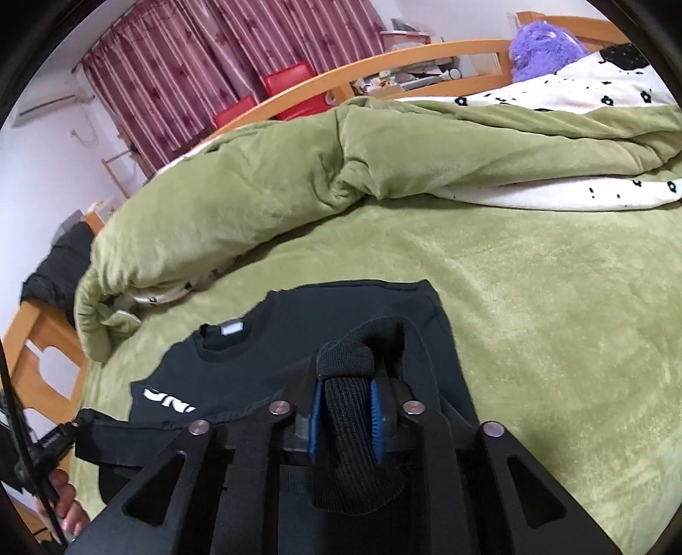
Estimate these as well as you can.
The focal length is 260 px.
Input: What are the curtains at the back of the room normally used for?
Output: Covering a window
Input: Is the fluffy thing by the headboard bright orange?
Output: No, the fluffy thing by the headboard is purple.
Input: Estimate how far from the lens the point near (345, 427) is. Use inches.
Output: 3.6 inches
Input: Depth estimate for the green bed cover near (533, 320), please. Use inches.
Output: 7.9 inches
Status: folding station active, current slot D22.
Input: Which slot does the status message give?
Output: The current slot is D22.
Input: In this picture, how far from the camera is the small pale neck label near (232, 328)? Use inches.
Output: 14.1 inches
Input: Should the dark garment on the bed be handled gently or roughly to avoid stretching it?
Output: Gently
